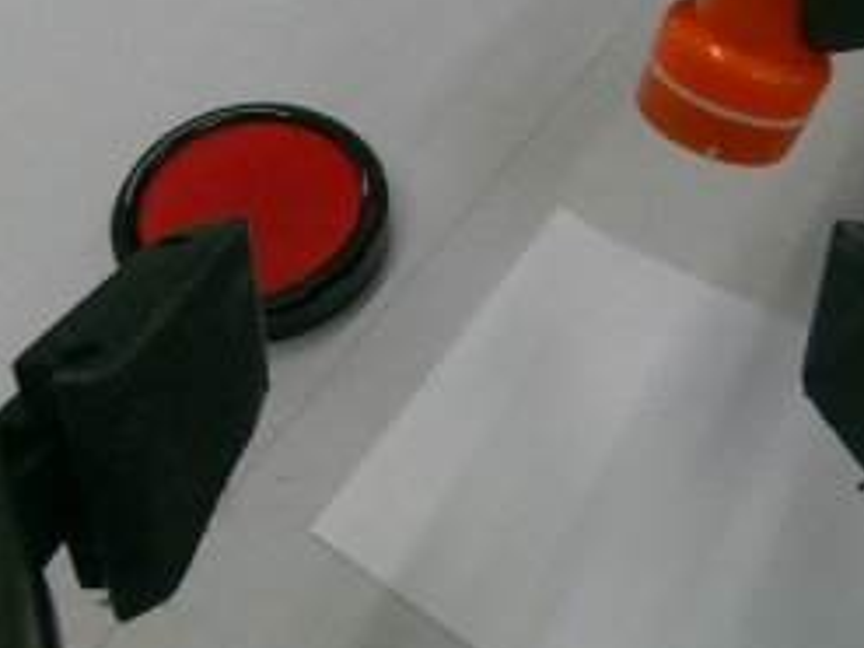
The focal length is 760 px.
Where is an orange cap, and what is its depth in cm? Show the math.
Location: (736, 78)
Edges: (681, 2), (828, 75)
Size in the image = sqrt((828 - 681)^2 + (75 - 2)^2) = 164 px
Actual size ≈ 2.3 cm
Distance from the camera = focal length * actual size / size in the image = 760 * 2.3 / 164 = 10.7 cm
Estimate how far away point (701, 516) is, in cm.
16.7
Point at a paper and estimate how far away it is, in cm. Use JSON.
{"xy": [606, 502], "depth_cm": 16.9}
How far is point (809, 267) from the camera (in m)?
0.20
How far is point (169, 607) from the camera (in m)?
0.16
